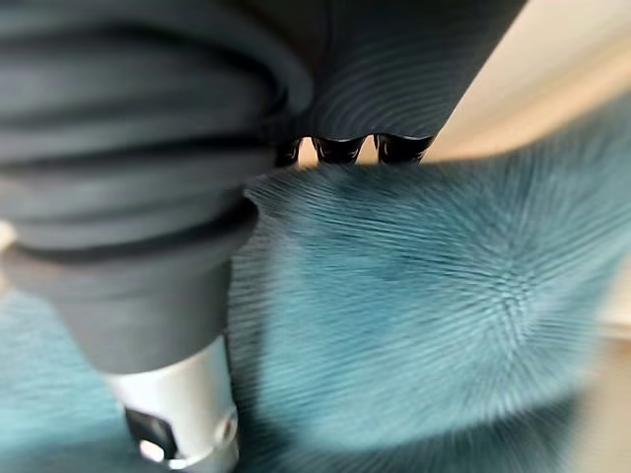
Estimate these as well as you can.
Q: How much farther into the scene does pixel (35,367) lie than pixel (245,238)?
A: 0.9 inches
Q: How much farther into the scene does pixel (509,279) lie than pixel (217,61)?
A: 2.1 inches
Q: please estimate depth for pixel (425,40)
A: 2.4 inches
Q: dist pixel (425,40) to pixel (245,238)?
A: 2.2 inches
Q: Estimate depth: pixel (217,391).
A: 2.7 inches
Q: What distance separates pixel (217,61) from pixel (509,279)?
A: 4.1 inches
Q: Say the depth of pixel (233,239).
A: 2.4 inches
